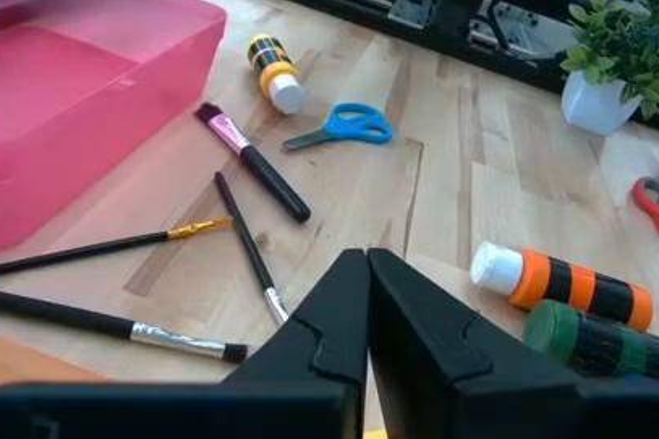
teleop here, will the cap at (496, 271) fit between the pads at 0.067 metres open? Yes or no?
yes
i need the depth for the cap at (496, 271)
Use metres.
0.304
